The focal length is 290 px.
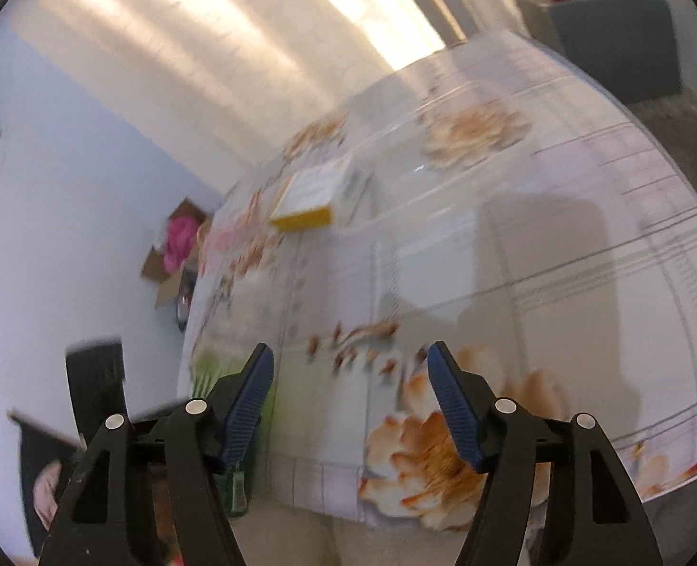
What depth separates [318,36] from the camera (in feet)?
2.558

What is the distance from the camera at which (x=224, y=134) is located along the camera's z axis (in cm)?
115.0

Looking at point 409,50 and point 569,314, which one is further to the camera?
point 409,50

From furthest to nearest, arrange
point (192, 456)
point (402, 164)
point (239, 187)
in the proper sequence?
point (239, 187), point (402, 164), point (192, 456)

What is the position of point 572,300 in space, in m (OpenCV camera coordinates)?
(0.129, 0.010, 0.135)

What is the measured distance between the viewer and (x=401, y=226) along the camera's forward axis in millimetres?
247

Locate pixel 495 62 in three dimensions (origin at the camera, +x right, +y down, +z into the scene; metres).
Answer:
(0.191, -0.288, 0.269)

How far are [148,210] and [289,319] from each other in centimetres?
160.3

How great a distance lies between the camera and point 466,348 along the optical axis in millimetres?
166

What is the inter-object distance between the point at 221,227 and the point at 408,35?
36.45 inches

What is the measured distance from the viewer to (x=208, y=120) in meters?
1.078

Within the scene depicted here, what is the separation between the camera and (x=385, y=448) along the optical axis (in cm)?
16.6

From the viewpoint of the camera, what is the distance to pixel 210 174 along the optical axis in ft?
4.344

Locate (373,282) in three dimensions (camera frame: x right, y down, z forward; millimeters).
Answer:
(20, -1, 239)

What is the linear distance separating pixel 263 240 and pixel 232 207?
0.238 metres

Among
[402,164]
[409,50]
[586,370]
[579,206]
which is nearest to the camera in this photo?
[586,370]

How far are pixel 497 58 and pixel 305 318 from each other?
409 millimetres

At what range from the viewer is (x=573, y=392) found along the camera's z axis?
0.372 ft

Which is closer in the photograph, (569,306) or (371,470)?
(569,306)

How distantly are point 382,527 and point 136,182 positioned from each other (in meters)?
1.783

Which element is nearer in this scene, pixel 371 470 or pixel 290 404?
pixel 371 470

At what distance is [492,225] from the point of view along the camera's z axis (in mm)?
191

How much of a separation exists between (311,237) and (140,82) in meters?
1.399
